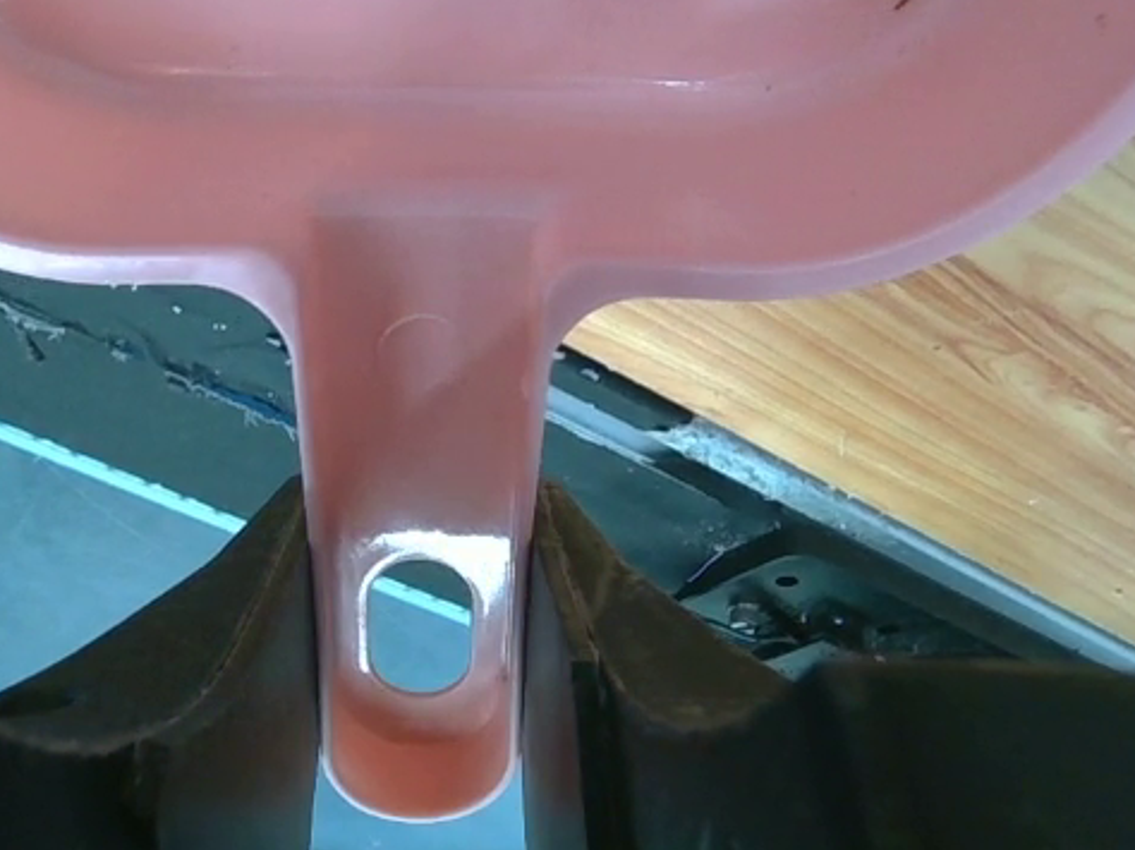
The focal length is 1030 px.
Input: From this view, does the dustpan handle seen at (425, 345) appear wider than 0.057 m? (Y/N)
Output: N
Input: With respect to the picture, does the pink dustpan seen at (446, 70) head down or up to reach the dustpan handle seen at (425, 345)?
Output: down
